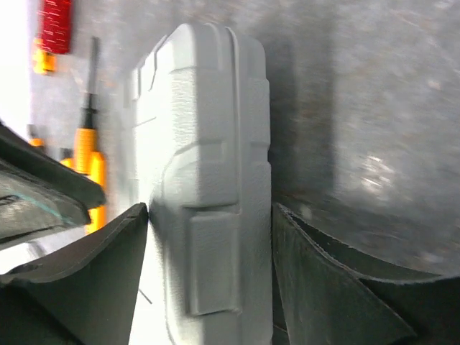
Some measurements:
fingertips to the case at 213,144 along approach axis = 0.6 centimetres
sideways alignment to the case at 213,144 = 0.2 centimetres right
